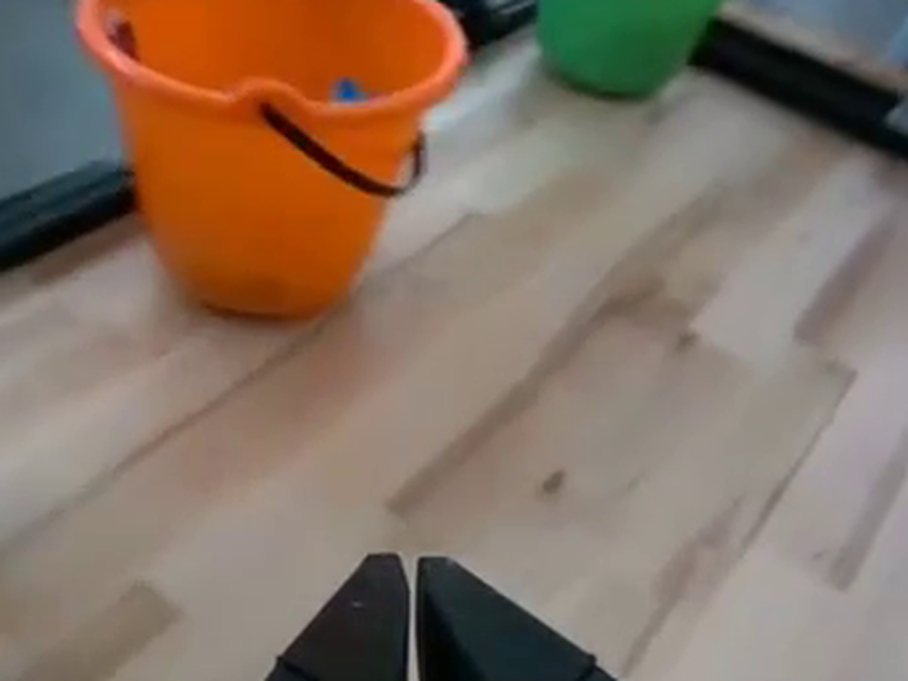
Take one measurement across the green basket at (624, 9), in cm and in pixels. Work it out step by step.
Physical size ~ 11.5 cm
Edge pixels: (539, 29), (703, 29)
Size in the image = 703 - 539 = 164 px
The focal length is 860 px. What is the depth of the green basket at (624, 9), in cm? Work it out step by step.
Depth = focal length * physical size / size in the image = 860 * 11.5 / 164 = 60.3 cm
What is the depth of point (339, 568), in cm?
35.3
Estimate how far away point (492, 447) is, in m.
0.406
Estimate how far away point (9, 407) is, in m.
0.386
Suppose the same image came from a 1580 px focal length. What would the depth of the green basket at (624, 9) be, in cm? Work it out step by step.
Depth = focal length * physical size / size in the image = 1580 * 11.5 / 164 = 110.8 cm
